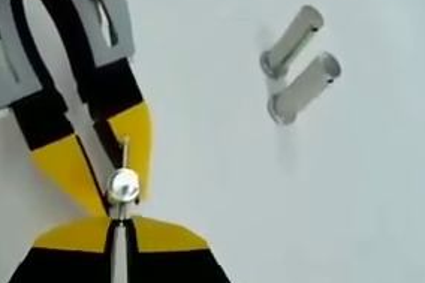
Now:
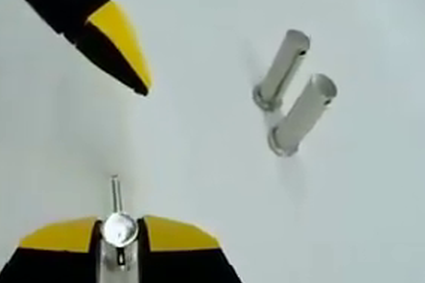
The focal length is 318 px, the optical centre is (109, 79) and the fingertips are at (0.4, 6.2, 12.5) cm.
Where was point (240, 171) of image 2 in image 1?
[237, 131]
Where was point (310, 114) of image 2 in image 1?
[312, 89]
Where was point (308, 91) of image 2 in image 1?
[314, 67]
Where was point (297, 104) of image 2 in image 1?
[301, 76]
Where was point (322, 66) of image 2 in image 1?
[331, 46]
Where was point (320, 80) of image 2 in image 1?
[327, 59]
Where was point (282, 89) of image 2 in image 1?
[289, 59]
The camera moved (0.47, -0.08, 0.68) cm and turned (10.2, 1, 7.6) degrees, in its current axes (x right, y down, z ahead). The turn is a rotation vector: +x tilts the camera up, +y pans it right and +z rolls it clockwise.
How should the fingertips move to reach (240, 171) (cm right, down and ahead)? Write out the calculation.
In image 1: (237, 131)
Lens distortion: too large to triangulate
Depth by eye ≈ 19.0 cm
Right of the camera ≈ 8.5 cm
Down from the camera ≈ 6.1 cm
Offset = (right, down, depth) - fingertips = (8.5, 6.1, 19.0) - (0.4, 6.2, 12.5) = (8.1, -0.1, 6.5) cm
Would closing now pinch that exact spot? no
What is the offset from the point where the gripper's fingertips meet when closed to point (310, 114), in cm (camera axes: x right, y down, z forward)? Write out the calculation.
In image 1: (312, 89)
Lens distortion: too large to triangulate
Depth by eye ≈ 16.5 cm
Right of the camera ≈ 12.2 cm
Down from the camera ≈ 2.2 cm
Offset = (right, down, depth) - fingertips = (12.2, 2.2, 16.5) - (0.4, 6.2, 12.5) = (11.8, -4.0, 4.0) cm
Would closing now pinch that exact spot? no
